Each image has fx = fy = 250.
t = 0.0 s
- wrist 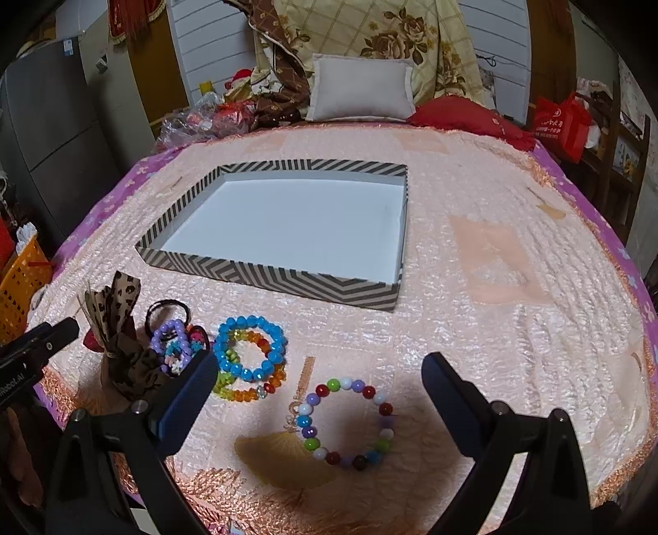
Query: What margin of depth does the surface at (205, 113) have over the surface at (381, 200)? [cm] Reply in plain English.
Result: The camera's distance to the surface at (205, 113) is greater than its distance to the surface at (381, 200) by 50 centimeters.
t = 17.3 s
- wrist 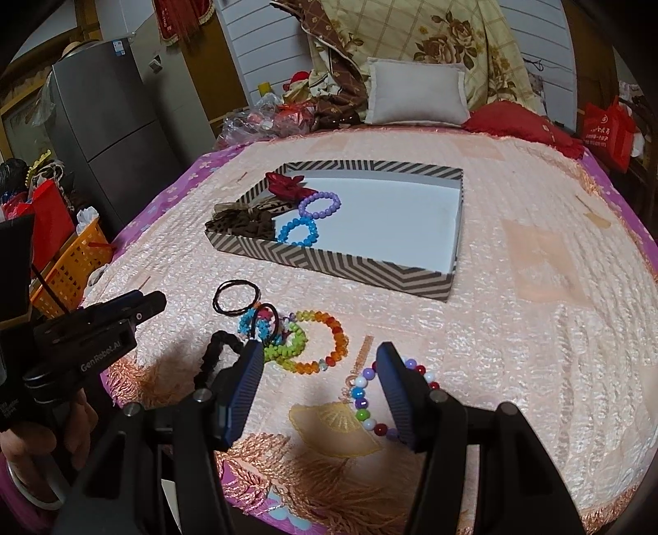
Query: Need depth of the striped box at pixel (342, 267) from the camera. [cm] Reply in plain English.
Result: The image puts the striped box at pixel (342, 267) at a depth of 25 centimeters.
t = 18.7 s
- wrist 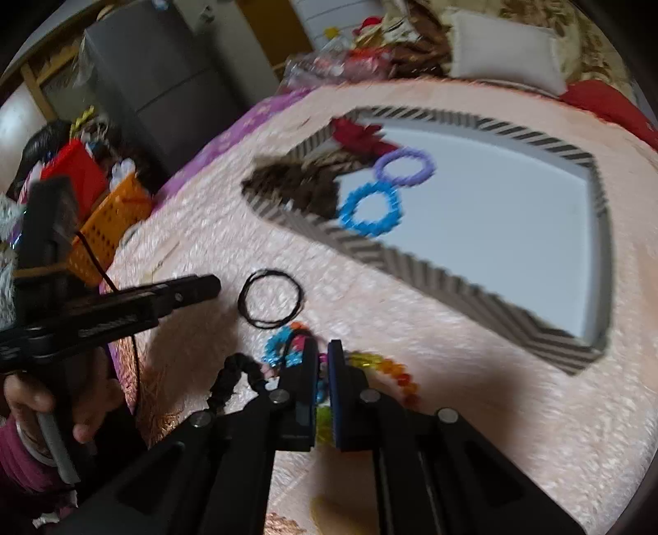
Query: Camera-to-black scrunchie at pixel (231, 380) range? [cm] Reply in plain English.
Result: The camera sees the black scrunchie at pixel (231, 380) at a depth of 16 centimeters.
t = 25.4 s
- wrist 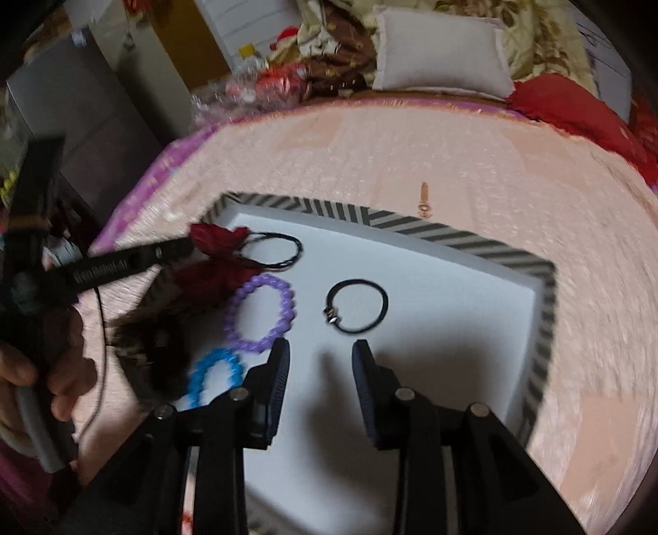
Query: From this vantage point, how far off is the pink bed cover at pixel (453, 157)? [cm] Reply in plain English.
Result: The depth at the pink bed cover at pixel (453, 157) is 25 centimeters.
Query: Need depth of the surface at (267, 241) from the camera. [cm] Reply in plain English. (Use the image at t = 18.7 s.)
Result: From the lens, the surface at (267, 241) is about 25 centimeters away.
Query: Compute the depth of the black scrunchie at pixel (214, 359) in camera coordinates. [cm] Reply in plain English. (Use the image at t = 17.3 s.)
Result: Seen from the camera, the black scrunchie at pixel (214, 359) lies at a depth of 23 centimeters.
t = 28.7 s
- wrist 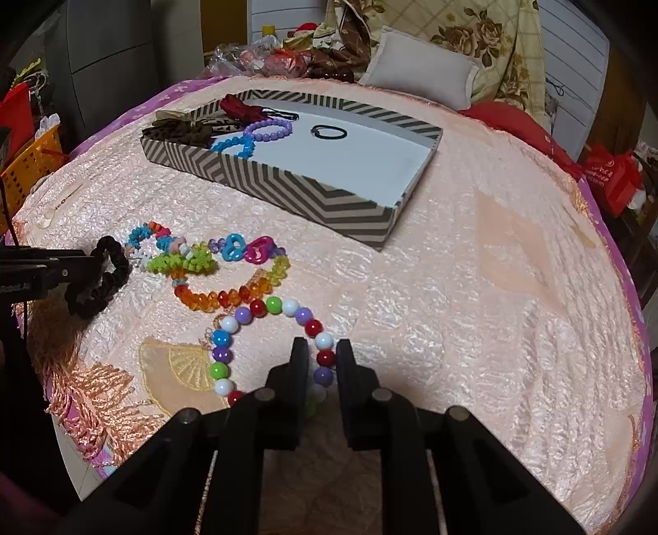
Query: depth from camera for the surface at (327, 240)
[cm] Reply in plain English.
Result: The distance from the camera to the surface at (327, 240) comes out to 17 centimeters.
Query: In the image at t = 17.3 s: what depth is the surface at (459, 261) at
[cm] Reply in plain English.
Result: The surface at (459, 261) lies at roughly 24 centimeters from the camera.
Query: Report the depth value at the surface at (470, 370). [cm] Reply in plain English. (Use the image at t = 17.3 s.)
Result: The surface at (470, 370) lies at roughly 16 centimeters from the camera.
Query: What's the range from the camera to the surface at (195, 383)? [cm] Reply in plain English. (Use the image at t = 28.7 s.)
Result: As far as I can tell, the surface at (195, 383) is 11 centimeters from the camera.
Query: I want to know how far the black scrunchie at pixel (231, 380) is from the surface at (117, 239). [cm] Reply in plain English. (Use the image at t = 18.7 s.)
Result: The distance from the black scrunchie at pixel (231, 380) to the surface at (117, 239) is 54 centimeters.
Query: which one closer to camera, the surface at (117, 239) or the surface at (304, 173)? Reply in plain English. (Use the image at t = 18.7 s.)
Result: Measured from the camera, the closer of the surface at (117, 239) and the surface at (304, 173) is the surface at (304, 173).
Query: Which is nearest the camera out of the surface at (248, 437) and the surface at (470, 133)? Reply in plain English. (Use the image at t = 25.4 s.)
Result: Of the surface at (470, 133) and the surface at (248, 437), the one nearer the lens is the surface at (248, 437).
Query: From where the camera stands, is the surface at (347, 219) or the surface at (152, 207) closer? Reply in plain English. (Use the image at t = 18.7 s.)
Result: Weighing the surface at (347, 219) against the surface at (152, 207) for camera distance, the nearer is the surface at (347, 219).
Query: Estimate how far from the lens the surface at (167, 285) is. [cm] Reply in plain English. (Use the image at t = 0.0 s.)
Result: As far as I can tell, the surface at (167, 285) is 27 centimeters from the camera.
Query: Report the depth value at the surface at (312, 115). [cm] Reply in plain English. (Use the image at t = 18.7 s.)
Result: As far as I can tell, the surface at (312, 115) is 47 centimeters from the camera.
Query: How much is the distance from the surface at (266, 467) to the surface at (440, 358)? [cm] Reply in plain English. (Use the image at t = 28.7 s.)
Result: The distance of the surface at (266, 467) from the surface at (440, 358) is about 11 centimeters.
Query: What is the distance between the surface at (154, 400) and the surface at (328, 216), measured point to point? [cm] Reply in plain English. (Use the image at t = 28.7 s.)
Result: The surface at (154, 400) and the surface at (328, 216) are 16 centimeters apart.
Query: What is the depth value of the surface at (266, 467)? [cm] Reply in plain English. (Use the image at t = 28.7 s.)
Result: The image puts the surface at (266, 467) at a depth of 9 centimeters.
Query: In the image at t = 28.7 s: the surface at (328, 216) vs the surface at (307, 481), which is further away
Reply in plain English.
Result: Of the surface at (328, 216) and the surface at (307, 481), the more remote from the camera is the surface at (328, 216).
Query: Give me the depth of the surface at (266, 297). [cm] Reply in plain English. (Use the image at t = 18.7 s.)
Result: The surface at (266, 297) appears at a camera distance of 20 centimeters.
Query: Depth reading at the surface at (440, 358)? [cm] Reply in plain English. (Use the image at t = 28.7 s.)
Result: Measured from the camera, the surface at (440, 358) is 13 centimeters away.
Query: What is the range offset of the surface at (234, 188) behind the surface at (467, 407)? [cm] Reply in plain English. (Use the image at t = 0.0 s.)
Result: Subtracting the depth of the surface at (467, 407) from that of the surface at (234, 188) gives 33 centimeters.
